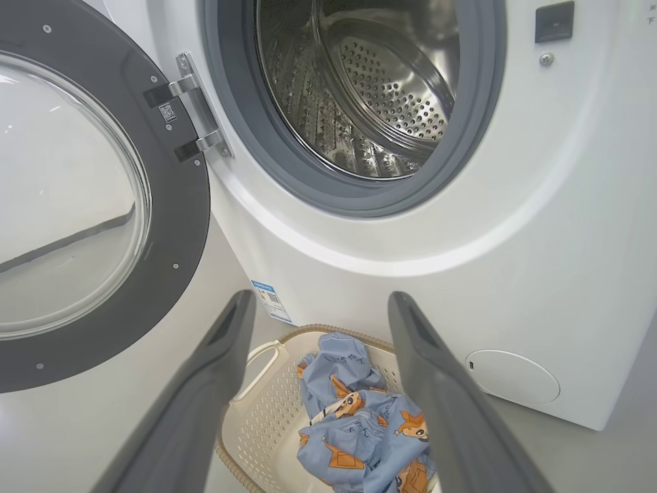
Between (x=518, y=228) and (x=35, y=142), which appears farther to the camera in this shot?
(x=35, y=142)

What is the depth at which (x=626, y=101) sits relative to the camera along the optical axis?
0.23 metres

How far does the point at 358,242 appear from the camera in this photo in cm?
46.6

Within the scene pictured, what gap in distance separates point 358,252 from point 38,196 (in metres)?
0.41

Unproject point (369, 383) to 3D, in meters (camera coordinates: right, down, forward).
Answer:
(0.056, 0.194, 0.472)

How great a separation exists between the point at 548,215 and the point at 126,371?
88.3cm

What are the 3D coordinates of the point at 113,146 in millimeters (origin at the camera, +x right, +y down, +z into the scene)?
(-262, -122, 405)

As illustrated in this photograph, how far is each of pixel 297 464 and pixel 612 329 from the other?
1.431 feet

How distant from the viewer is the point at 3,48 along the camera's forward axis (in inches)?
12.96

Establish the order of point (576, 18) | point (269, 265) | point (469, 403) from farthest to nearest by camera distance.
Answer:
point (269, 265), point (576, 18), point (469, 403)

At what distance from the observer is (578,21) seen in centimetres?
22.9

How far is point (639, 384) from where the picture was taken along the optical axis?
46.1 centimetres

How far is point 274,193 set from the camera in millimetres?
505

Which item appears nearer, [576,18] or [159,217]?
[576,18]

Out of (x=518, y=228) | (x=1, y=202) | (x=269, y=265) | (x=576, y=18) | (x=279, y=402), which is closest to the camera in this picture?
(x=576, y=18)

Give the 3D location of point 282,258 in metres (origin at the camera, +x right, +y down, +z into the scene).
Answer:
(-0.079, 0.020, 0.564)

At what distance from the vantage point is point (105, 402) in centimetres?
70.2

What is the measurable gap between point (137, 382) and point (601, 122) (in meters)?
0.88

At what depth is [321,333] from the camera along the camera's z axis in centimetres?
52.3

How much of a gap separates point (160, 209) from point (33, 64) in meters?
0.20

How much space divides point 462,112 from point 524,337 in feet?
0.83

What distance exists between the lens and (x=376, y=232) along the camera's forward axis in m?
0.44
